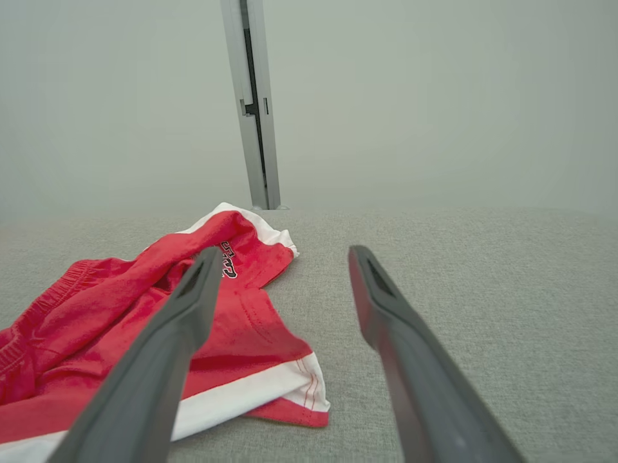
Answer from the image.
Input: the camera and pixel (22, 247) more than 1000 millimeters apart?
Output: nope
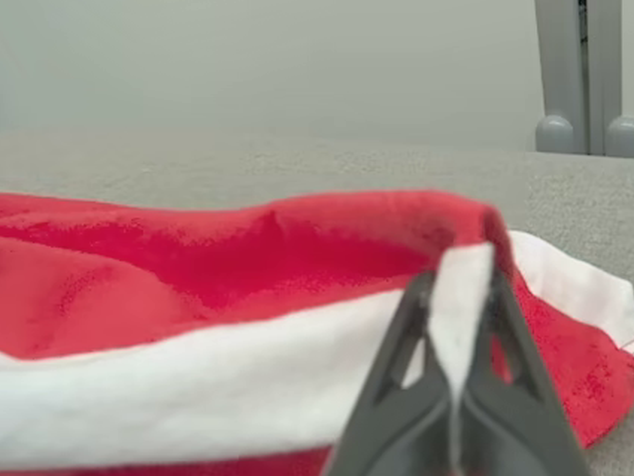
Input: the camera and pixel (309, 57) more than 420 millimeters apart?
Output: yep
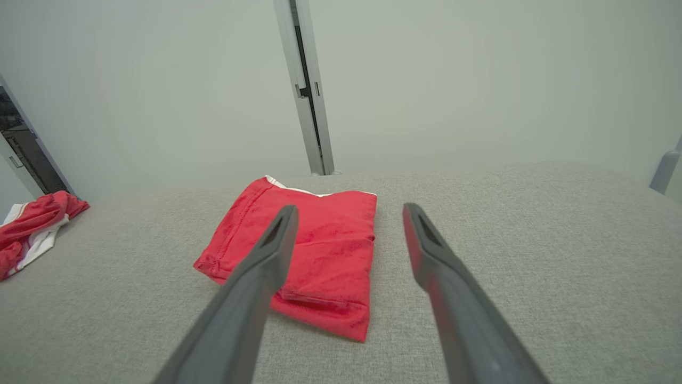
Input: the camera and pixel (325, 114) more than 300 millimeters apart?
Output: yep
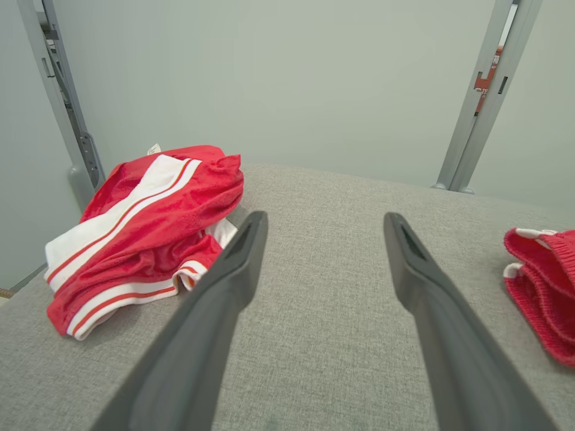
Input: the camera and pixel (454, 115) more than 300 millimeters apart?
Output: yep
